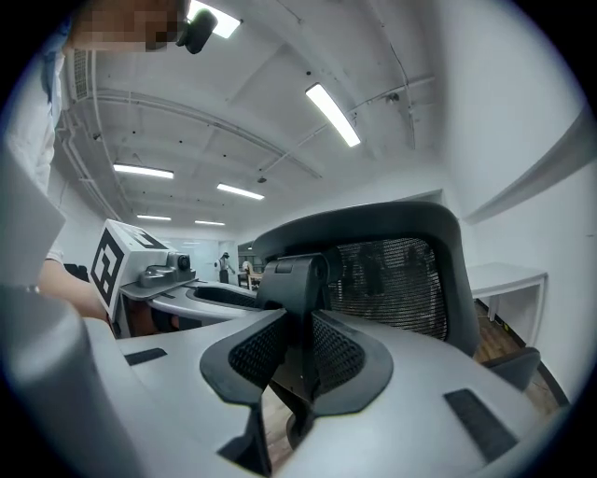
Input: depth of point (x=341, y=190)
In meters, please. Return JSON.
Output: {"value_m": 3.33}
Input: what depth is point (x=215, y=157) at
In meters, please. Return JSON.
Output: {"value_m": 2.72}
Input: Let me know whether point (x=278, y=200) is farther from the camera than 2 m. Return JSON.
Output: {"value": true}
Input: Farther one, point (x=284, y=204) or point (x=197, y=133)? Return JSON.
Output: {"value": "point (x=284, y=204)"}
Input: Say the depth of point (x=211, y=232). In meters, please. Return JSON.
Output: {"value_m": 5.20}
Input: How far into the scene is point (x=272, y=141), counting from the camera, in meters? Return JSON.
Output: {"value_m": 2.37}
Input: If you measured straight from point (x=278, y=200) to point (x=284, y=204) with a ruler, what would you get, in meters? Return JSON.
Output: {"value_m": 0.40}
